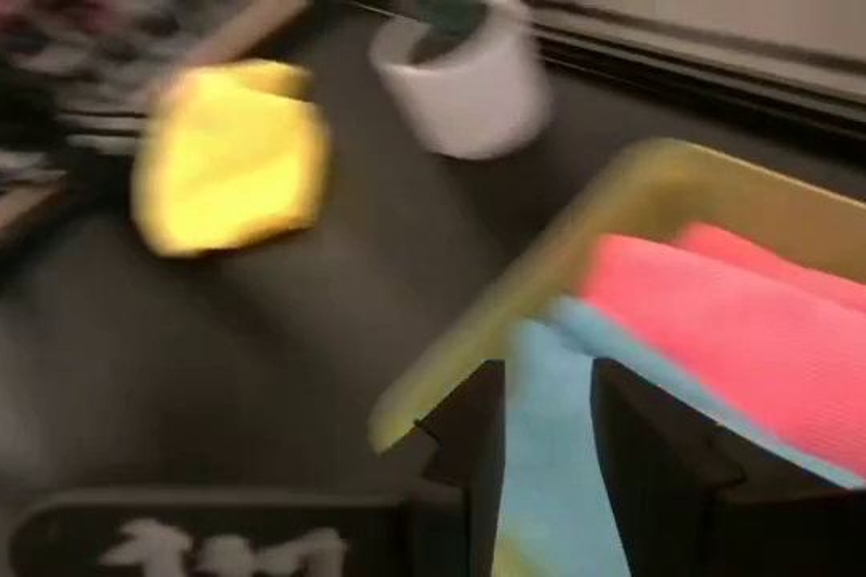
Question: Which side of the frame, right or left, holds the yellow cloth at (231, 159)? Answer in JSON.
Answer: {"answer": "left"}

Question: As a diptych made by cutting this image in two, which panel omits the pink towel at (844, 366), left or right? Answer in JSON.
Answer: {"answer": "left"}

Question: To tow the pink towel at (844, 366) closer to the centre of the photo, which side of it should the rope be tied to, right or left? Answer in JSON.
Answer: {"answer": "left"}

